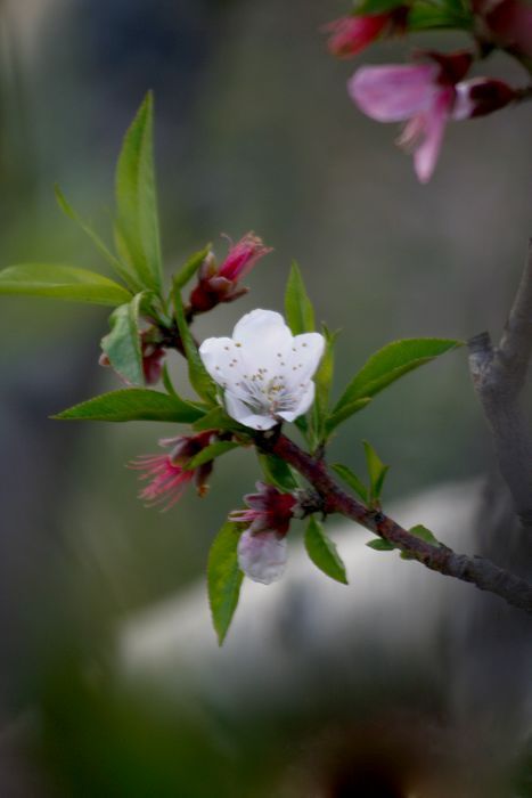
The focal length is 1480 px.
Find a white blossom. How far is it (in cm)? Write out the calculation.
Location: (264, 369)
Edge pixels: (219, 338), (307, 409)
Apparent span = sqrt((307 - 219)**2 + (409 - 338)**2) = 113 px
True span ~ 2.4 cm
Distance = focal length * true span / apparent span = 1480 * 2.4 / 113 = 31.4 cm
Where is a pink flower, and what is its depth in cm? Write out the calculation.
Location: (412, 102)
Edge pixels: (391, 65), (439, 153)
Apparent span = sqrt((439 - 391)**2 + (153 - 65)**2) = 100 px
True span ~ 1.9 cm
Distance = focal length * true span / apparent span = 1480 * 1.9 / 100 = 28.1 cm
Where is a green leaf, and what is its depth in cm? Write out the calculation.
Location: (139, 202)
Edge pixels: (144, 286), (148, 92)
Apparent span = sqrt((148 - 144)**2 + (286 - 92)**2) = 194 px
True span ~ 4.4 cm
Distance = focal length * true span / apparent span = 1480 * 4.4 / 194 = 33.6 cm
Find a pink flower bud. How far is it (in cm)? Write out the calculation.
Location: (264, 532)
Edge pixels: (259, 580), (269, 485)
Apparent span = sqrt((269 - 259)**2 + (580 - 485)**2) = 96 px
True span ~ 2.0 cm
Distance = focal length * true span / apparent span = 1480 * 2.0 / 96 = 30.8 cm
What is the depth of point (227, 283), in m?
0.335
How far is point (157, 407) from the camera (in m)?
0.306
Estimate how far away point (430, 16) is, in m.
0.269
